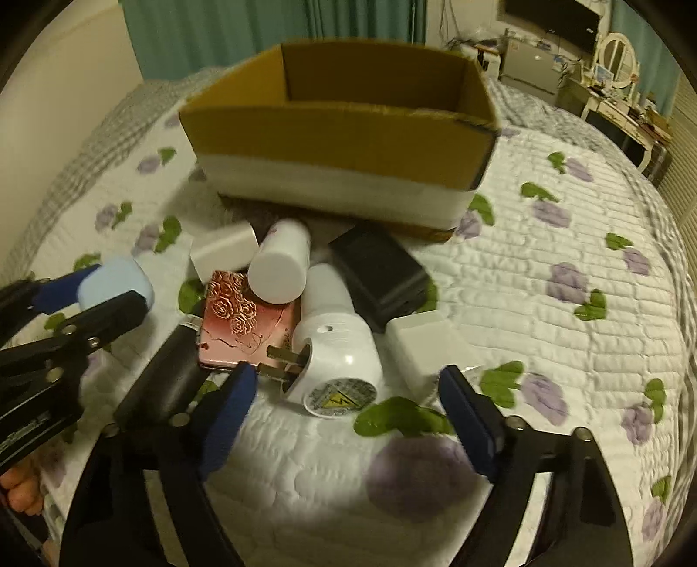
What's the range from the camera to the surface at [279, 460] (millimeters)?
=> Approximately 103 mm.
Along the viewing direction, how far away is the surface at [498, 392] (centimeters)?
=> Approximately 13.1 cm.
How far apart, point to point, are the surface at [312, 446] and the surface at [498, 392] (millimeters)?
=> Approximately 106 mm.
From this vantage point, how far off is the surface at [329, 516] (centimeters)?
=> Approximately 8.2 cm.
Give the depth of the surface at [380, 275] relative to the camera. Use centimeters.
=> Approximately 16.3 cm.
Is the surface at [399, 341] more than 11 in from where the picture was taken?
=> No.
